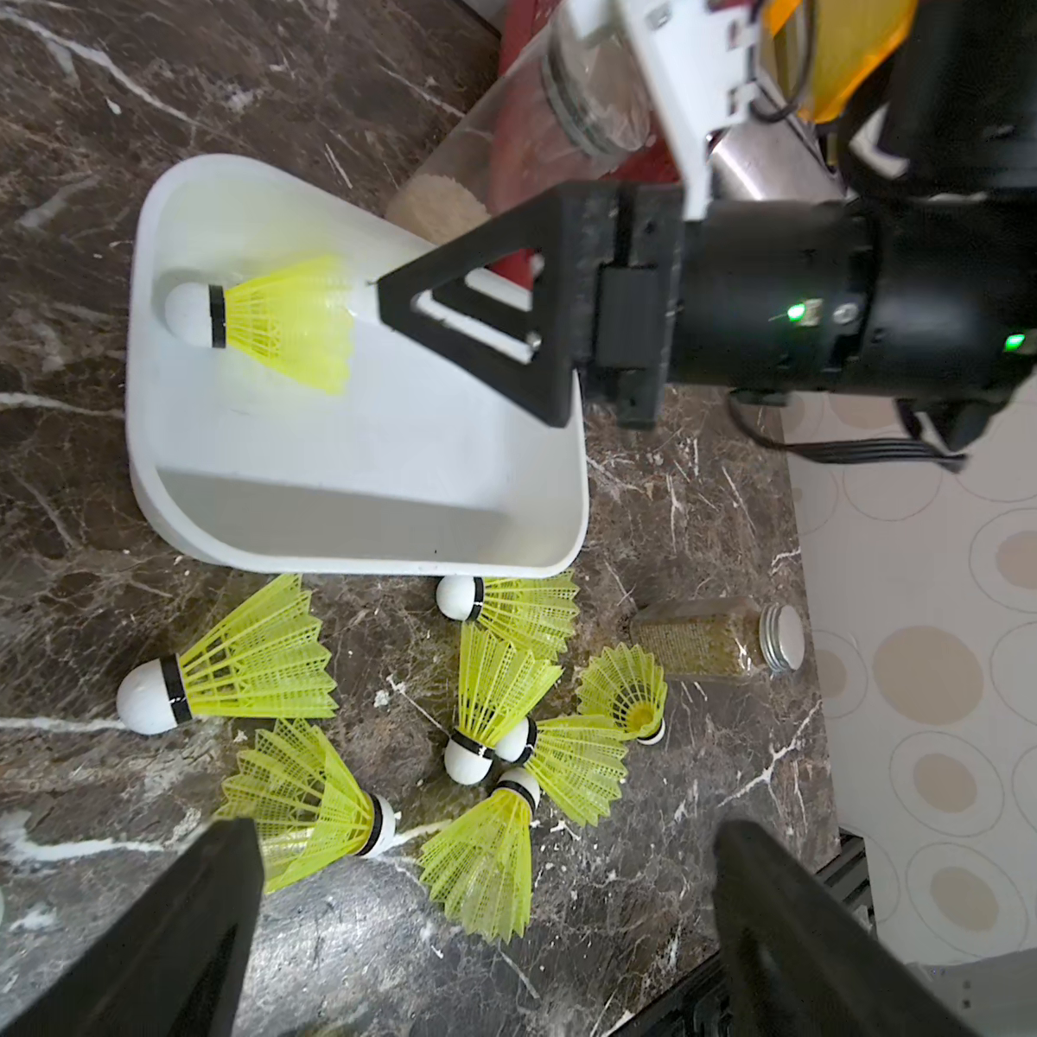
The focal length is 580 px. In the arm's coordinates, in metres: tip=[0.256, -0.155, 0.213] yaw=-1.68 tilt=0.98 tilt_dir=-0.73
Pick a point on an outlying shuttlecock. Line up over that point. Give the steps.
Outlying shuttlecock: at (293, 786)
Where the gripper would land: (164, 750)
Error right in the image ~ 0.058 m
Error up in the image ~ -0.018 m
Image right, in the arm's axes = (cos(yaw), sin(yaw)) = (cos(-1.68), sin(-1.68)) = (-0.109, -0.994)
Image up, in the arm's axes = (-sin(yaw), cos(yaw)) = (0.994, -0.109)
Move = error right * image right + error up * image up = 0.058 * (-0.109, -0.994) + (-0.018) * (0.994, -0.109) = (-0.024, -0.056) m
Goal = tip + move = (0.256, -0.155) + (-0.024, -0.056) = (0.232, -0.211) m
Distance to move = sqrt((-0.024)**2 + (-0.056)**2) = 0.061 m
Already lined up (within 0.02 m)? 0.061 >= 0.02, so no
